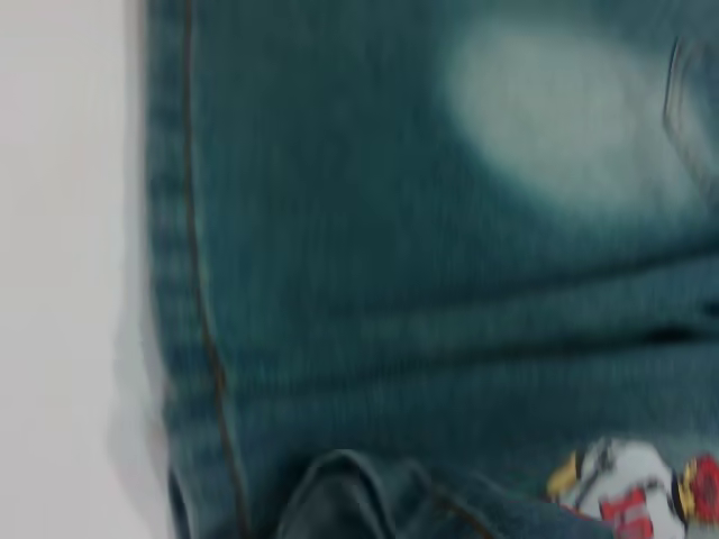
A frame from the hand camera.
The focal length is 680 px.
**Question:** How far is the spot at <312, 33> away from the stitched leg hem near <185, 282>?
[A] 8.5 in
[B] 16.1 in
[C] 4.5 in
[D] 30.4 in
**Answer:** C

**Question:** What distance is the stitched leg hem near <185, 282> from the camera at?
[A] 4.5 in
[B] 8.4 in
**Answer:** B

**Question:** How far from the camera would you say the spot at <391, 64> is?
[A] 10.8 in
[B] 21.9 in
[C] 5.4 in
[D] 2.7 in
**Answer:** A

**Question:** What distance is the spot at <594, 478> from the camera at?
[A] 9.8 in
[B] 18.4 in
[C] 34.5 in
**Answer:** A

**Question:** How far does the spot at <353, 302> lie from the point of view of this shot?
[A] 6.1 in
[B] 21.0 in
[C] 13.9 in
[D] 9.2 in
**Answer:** D

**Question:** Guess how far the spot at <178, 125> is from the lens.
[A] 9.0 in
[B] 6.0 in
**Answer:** A

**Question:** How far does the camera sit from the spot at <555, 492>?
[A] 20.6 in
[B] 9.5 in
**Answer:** B

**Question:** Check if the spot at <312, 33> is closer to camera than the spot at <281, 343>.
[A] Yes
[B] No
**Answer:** B

